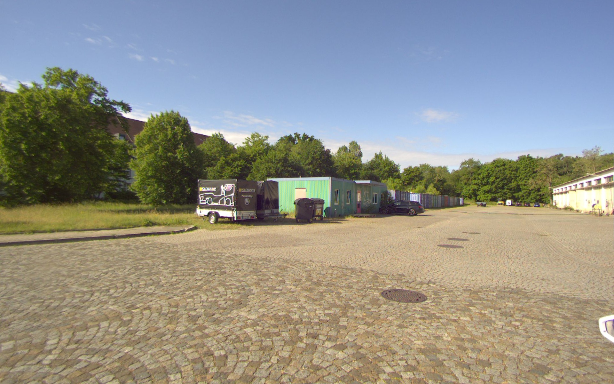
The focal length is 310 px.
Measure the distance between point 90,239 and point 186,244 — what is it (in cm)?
408

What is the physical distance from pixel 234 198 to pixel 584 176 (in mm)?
60600

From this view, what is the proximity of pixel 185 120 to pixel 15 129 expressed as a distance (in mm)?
20635

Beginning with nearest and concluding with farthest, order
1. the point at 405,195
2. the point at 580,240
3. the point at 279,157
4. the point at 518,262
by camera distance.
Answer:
the point at 518,262, the point at 580,240, the point at 405,195, the point at 279,157

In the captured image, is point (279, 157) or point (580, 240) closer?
point (580, 240)

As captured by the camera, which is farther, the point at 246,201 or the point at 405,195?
the point at 405,195

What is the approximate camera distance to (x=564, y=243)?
11295 millimetres

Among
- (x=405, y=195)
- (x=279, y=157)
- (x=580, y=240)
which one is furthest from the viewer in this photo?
(x=279, y=157)

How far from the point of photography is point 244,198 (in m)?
16.9

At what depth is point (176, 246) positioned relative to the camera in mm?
9521

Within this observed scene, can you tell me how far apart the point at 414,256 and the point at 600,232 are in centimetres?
1310

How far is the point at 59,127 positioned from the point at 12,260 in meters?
22.4

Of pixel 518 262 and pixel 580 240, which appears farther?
pixel 580 240

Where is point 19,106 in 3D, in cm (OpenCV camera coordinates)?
(-2292, -668, 2491)

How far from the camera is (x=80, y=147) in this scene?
28777 mm

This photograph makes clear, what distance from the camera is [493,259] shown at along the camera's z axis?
809cm

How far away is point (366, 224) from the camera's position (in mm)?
17565

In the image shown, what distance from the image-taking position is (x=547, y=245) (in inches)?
431

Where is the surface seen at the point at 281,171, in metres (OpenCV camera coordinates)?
(-4.53, -3.64, 51.11)

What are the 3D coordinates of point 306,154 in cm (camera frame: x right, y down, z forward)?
(-55, -777, 6353)

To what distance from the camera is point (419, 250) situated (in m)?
9.36

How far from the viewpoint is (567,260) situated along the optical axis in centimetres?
831

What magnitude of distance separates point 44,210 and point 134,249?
37.3 ft
